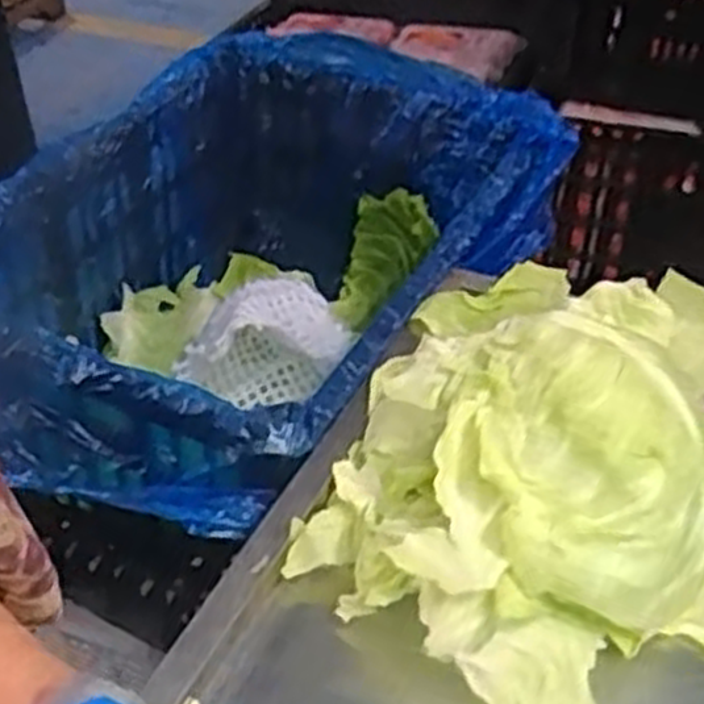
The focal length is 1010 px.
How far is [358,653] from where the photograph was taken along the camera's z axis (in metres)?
0.511

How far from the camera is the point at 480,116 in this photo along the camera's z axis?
0.897 m

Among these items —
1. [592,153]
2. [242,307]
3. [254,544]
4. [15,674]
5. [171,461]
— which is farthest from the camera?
[592,153]

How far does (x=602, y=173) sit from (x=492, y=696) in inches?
39.24

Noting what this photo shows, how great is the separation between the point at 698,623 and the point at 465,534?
123mm

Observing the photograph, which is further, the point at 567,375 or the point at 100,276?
the point at 100,276

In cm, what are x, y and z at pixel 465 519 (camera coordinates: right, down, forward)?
(5.1, 7.8, 48.8)

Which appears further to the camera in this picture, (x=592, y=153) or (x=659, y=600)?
(x=592, y=153)

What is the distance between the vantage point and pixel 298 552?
0.521 meters

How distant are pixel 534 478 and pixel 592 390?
4.8 centimetres

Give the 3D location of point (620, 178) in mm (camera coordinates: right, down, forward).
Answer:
(330, -219, 1348)

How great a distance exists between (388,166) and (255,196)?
0.149m

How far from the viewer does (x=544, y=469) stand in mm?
483

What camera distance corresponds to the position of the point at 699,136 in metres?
1.310

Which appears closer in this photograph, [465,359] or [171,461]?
[465,359]

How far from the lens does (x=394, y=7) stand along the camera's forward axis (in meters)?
1.660

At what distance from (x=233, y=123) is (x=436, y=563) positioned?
2.120 ft

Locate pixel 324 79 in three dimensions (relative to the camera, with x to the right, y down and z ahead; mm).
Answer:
(-28, -253, 952)

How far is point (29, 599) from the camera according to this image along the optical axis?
0.314 metres

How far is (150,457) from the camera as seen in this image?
622 millimetres

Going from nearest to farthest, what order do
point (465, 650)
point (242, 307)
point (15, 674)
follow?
1. point (15, 674)
2. point (465, 650)
3. point (242, 307)

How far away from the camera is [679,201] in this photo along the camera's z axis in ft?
4.458

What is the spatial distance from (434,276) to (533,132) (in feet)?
0.718
